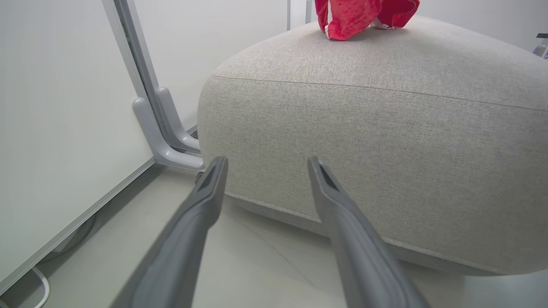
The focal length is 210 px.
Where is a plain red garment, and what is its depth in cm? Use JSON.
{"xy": [354, 13], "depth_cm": 29.1}
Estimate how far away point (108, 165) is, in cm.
45.8
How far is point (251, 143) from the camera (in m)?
0.309
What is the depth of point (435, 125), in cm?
21.5
